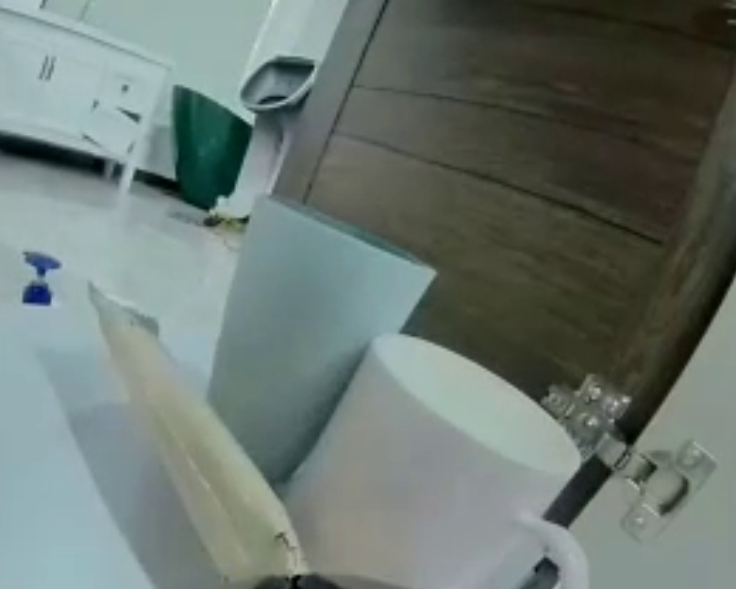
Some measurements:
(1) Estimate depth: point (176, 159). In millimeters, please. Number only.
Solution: 2571
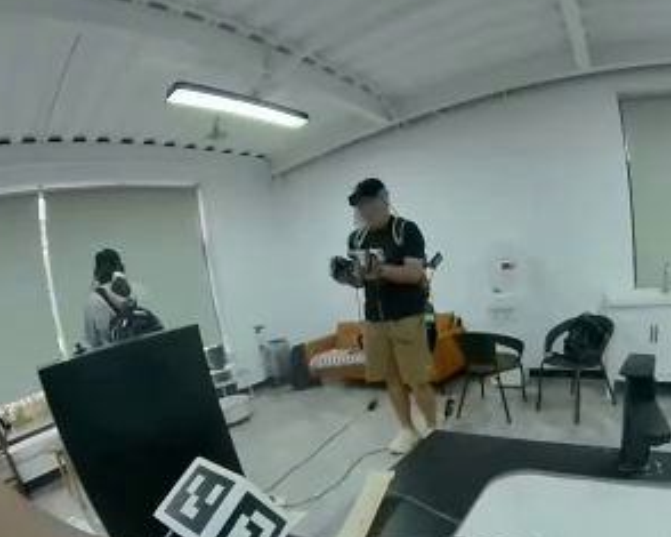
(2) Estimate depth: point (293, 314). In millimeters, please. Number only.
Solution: 4726
